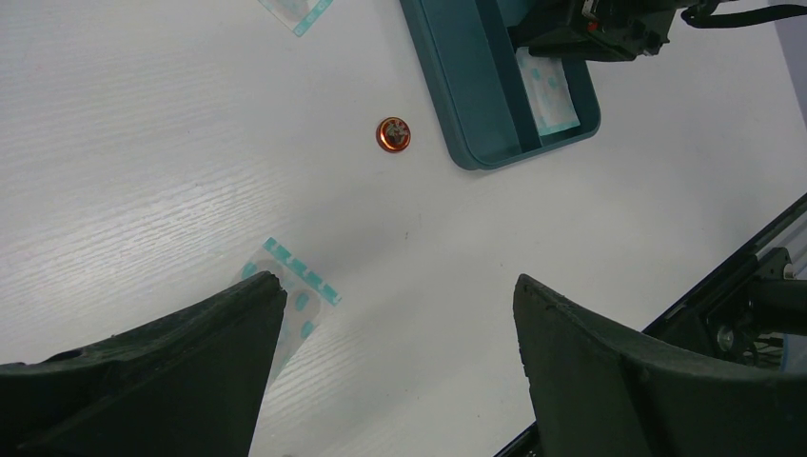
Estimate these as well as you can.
Which is closest to the gripper fingers — the teal-printed plaster packet at [312, 299] or the small copper disc?
A: the small copper disc
B: the teal-printed plaster packet
Answer:
B: the teal-printed plaster packet
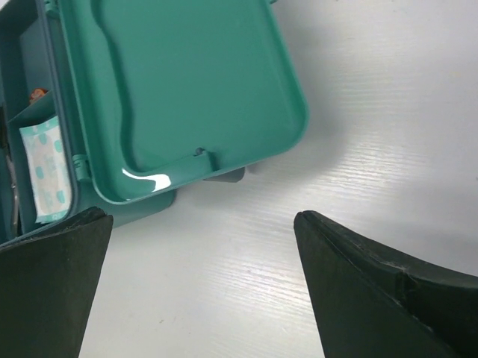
Which is closest to the gripper fingers — the lid or the kit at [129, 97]?
A: the kit
B: the lid
Answer:
B: the lid
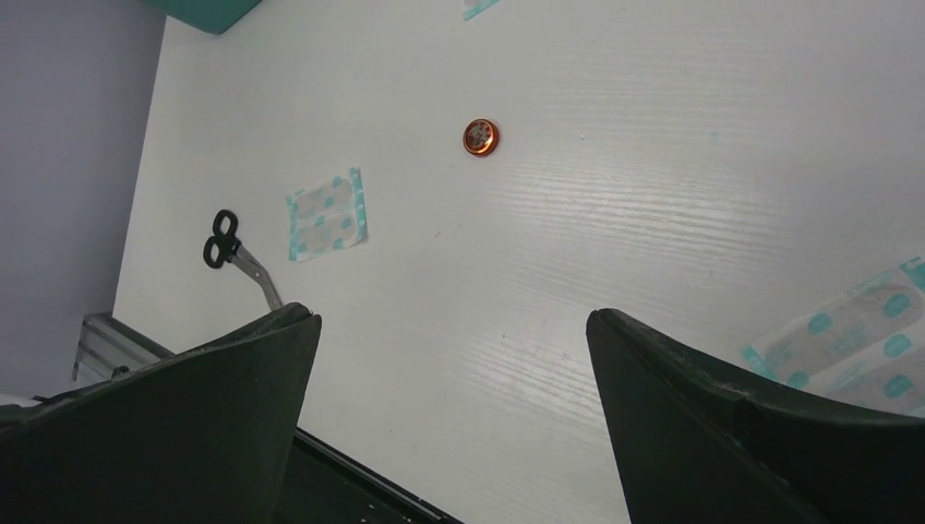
Which is closest to the gripper fingers — the small copper disc or the teal-printed plaster packet at [325, 207]?
A: the small copper disc
B: the teal-printed plaster packet
Answer:
A: the small copper disc
